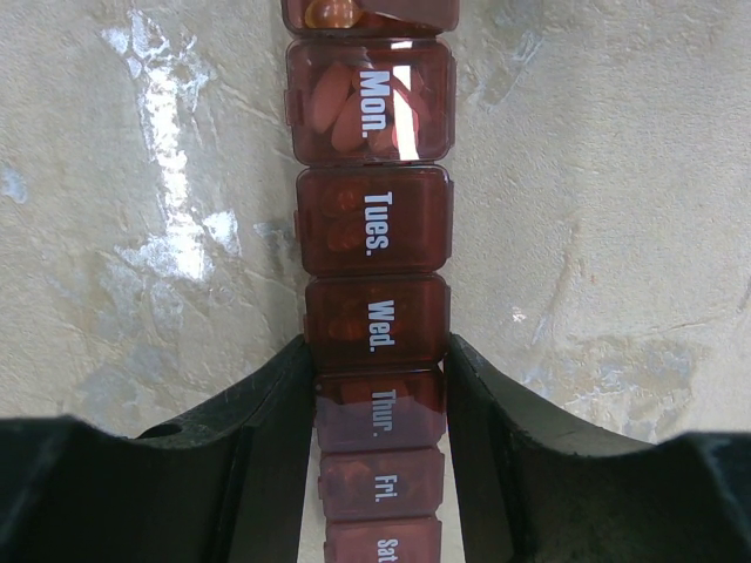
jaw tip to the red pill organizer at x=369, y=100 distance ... 7.5 cm.
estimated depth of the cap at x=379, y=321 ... 12.7 cm.
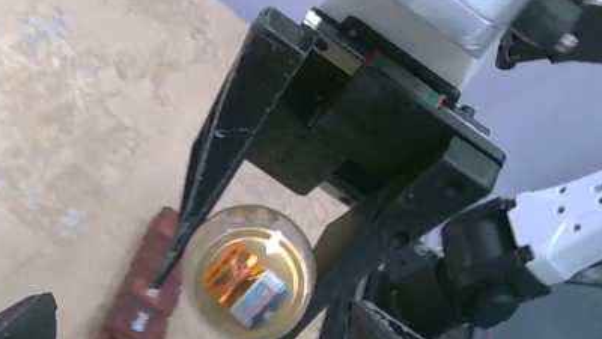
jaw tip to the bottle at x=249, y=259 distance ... 4.4 cm.
